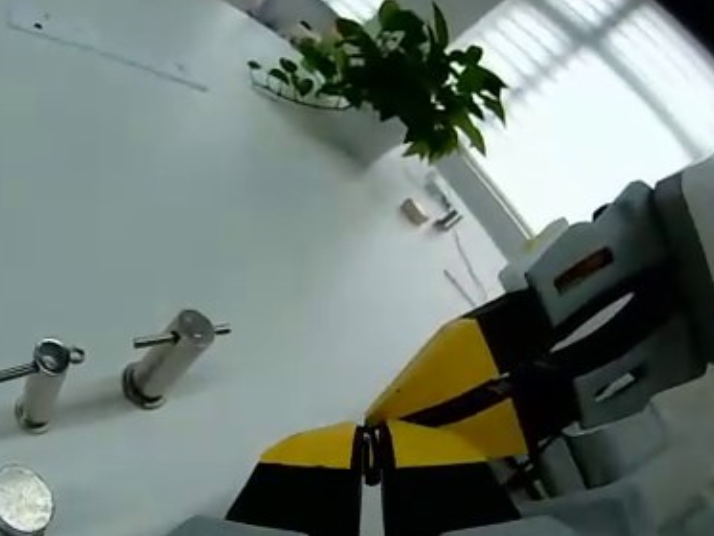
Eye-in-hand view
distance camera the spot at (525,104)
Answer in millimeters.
2186 mm.
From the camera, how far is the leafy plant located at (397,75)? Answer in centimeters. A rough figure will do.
73 cm.
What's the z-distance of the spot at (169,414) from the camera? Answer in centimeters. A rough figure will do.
19 cm.
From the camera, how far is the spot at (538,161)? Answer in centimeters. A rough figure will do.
218 cm.
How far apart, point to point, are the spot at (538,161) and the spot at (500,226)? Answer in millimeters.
465 mm.
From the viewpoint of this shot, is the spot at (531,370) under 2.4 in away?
No.
